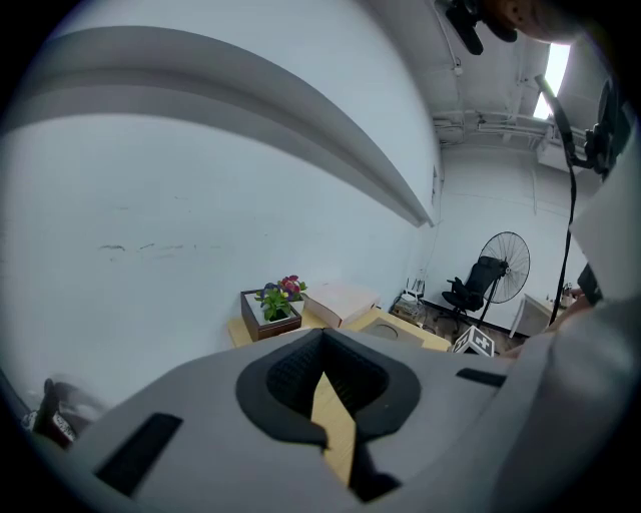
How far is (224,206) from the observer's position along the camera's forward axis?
1.245 feet

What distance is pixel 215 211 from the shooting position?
1.201 ft

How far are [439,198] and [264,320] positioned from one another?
2.955 m

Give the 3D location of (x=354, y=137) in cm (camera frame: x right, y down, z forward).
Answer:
(13.2, -49.4, 52.8)

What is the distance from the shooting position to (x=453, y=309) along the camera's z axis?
6.726 feet

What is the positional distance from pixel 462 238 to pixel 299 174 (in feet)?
9.141

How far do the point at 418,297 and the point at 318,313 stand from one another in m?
1.774

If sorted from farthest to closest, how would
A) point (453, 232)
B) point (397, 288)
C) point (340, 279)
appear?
point (453, 232) → point (397, 288) → point (340, 279)

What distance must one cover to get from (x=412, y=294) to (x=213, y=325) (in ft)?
7.034

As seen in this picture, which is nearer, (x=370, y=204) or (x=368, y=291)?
(x=368, y=291)

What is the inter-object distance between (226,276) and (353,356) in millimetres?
474

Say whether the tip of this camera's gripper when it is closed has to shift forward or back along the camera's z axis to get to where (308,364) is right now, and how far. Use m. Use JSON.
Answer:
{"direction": "back", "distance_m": 0.024}

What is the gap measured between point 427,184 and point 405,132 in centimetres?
84.8

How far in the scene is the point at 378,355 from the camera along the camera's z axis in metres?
0.069

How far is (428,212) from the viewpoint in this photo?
1.586 m

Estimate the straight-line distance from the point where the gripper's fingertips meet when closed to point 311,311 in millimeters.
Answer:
507

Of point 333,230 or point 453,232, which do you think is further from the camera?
point 453,232

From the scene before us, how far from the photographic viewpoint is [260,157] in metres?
0.409

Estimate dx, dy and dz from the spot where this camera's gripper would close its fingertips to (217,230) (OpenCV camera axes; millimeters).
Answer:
(-309, -127, 273)

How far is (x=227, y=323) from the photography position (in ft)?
1.431

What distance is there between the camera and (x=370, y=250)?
1034mm

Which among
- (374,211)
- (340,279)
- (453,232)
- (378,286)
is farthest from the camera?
(453,232)

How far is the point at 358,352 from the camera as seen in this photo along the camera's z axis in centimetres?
7.4

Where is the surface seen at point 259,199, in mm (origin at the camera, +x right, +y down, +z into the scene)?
(-200, -181, 448)

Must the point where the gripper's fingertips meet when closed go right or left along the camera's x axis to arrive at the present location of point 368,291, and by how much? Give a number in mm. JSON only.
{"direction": "right", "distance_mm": 220}

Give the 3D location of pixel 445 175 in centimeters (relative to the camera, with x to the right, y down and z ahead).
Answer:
(217.0, -142.7, 205.0)

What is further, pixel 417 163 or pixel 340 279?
pixel 417 163
